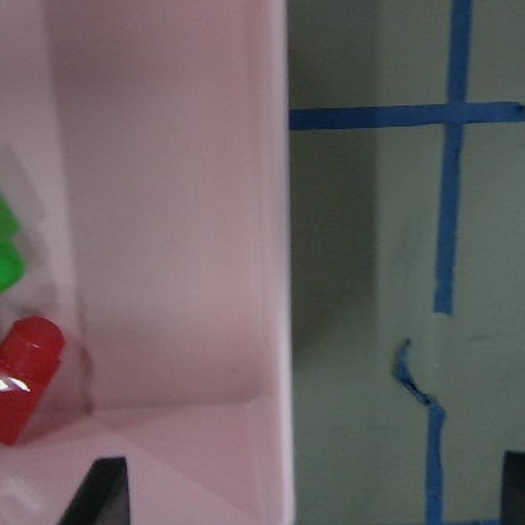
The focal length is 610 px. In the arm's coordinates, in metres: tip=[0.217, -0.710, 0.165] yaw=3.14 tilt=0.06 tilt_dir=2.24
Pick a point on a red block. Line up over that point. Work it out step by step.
Red block: at (7, 389)
Where the gripper would land: (293, 382)
Offset right in the image ≈ -0.132 m
Offset up in the image ≈ -0.028 m
Image right, in the arm's axes = (cos(yaw), sin(yaw)) = (cos(3.14), sin(3.14)) = (-1.000, 0.002)
Image up, in the arm's axes = (-sin(yaw), cos(yaw)) = (-0.002, -1.000)
Move = offset right × image right + offset up × image up = -0.132 × (-1.000, 0.002) + (-0.028) × (-0.002, -1.000) = (0.132, 0.028) m
New position = tip + move = (0.217, -0.710) + (0.132, 0.028) = (0.349, -0.682) m
Length of the move = √(0.132² + 0.028²) = 0.135 m
Already lined up (within 0.02 m)? 0.135 ≥ 0.02, so no
